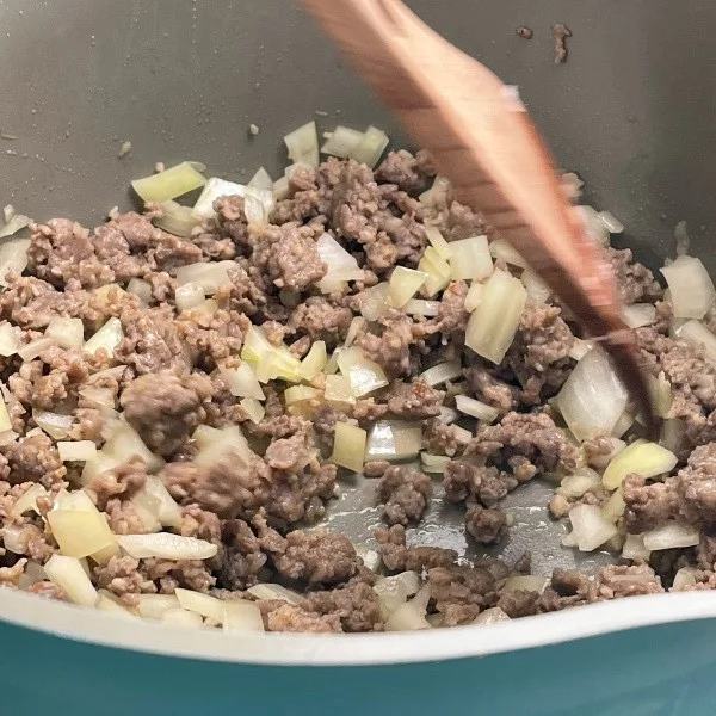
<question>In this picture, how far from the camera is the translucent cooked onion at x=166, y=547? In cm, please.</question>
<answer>About 38.1 centimetres from the camera.</answer>
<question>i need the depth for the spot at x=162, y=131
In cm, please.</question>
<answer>44.8 centimetres from the camera.</answer>
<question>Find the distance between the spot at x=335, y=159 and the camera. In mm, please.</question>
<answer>The spot at x=335, y=159 sits about 459 millimetres away.</answer>
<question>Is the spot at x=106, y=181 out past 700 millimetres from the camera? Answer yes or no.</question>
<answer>No</answer>
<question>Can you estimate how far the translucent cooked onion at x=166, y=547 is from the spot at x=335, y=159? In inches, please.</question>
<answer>It comes to 5.6 inches.</answer>
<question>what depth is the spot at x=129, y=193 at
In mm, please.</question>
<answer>The spot at x=129, y=193 sits about 451 millimetres away.</answer>
